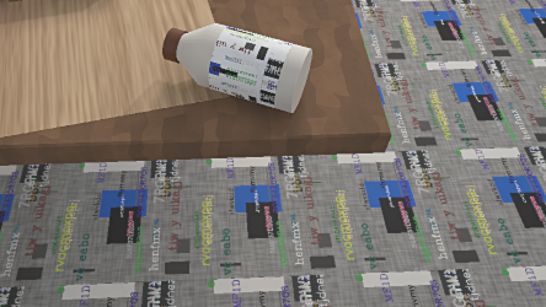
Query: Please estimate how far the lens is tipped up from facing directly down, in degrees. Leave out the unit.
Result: 36
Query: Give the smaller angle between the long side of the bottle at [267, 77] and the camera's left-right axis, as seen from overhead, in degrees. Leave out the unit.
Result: 19
